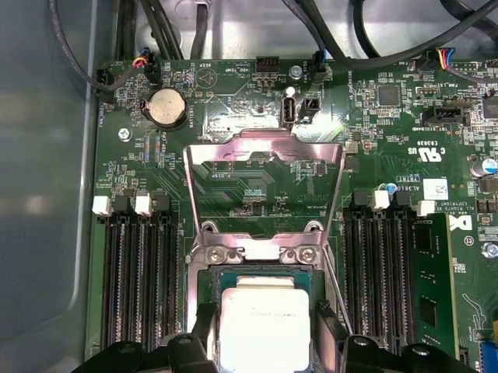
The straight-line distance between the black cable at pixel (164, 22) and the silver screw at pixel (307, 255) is 16.0 cm.
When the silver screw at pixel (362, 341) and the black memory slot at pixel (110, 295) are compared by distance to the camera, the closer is the silver screw.
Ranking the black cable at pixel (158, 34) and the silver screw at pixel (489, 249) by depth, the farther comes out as the black cable.
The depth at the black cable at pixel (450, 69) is 15.6 cm.
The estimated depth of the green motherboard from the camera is 16.9 cm.
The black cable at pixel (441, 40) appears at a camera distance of 16.3 cm.
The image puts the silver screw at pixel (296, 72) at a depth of 17.3 cm.
